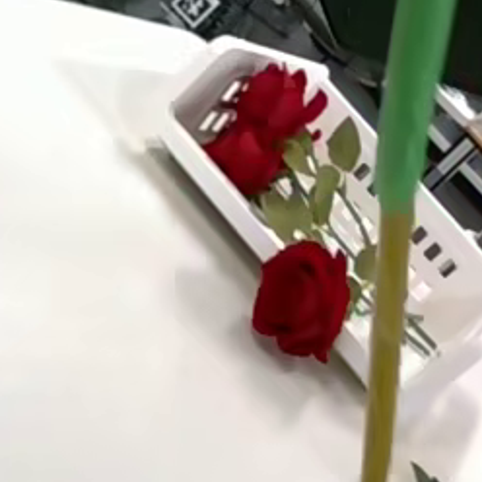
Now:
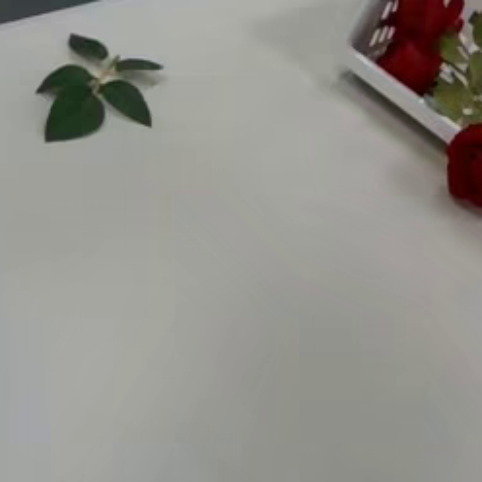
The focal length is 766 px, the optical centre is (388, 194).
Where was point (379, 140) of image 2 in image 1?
[175, 237]
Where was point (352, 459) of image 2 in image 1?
out of view
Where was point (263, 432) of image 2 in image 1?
out of view
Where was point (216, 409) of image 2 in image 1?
out of view
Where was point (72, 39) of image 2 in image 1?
out of view
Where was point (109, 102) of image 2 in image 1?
out of view
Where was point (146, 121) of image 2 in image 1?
out of view
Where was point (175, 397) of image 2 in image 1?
out of view
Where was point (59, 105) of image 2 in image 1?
out of view
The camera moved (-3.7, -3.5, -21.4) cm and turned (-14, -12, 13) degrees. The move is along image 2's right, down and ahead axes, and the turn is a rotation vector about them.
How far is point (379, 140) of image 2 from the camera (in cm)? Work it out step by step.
Match in image 1: (175, 237)
Lens distortion: small
Without the rotation = (175, 237) rotated by (14, 12, -13) degrees = (332, 79)
Parallax in y = 79 − 140 = -61 px
Pixels from centre = 79 − 194 = -115 px
Depth = (focal length × move down − pixels from centre × move ahead) / parallax = (766 × (-3.5) − (-115) × (-21.4)) / (-61) = (-2681 − 2461) / (-61) = -5142 / (-61) = 84.3 cm
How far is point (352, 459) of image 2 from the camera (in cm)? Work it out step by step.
Match in image 1: out of view, so can't triangulate
Estimated depth ≈ 51.9 cm
